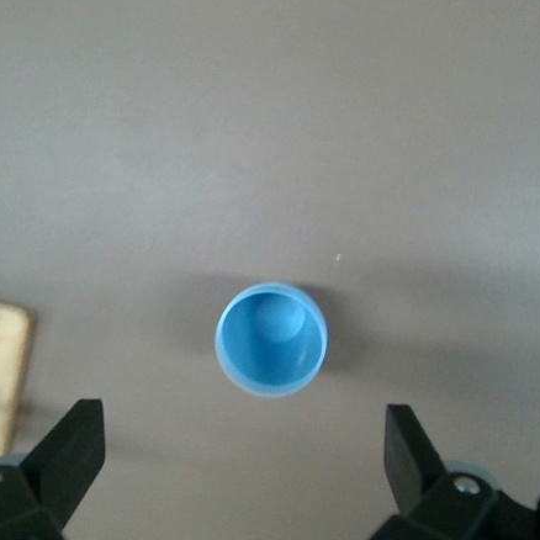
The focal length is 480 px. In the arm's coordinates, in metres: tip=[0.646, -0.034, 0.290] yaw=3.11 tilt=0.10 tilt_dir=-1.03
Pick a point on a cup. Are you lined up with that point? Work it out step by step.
Cup: pixel (273, 337)
Where the gripper would land: (282, 316)
Error right in the image ≈ -0.008 m
Error up in the image ≈ -0.018 m
Image right, in the arm's axes = (cos(yaw), sin(yaw)) = (cos(3.11), sin(3.11)) = (-1.000, 0.032)
Image up, in the arm's axes = (-sin(yaw), cos(yaw)) = (-0.032, -1.000)
Move = error right * image right + error up * image up = -0.008 * (-1.000, 0.032) + (-0.018) * (-0.032, -1.000) = (0.009, 0.018) m
Target = tip + move = (0.646, -0.034) + (0.009, 0.018) = (0.655, -0.016) m
Length of the move = sqrt(0.009^2 + 0.018^2) = 0.02012 m
Lined up (within 0.02 m)? 0.02012 >= 0.02, so no
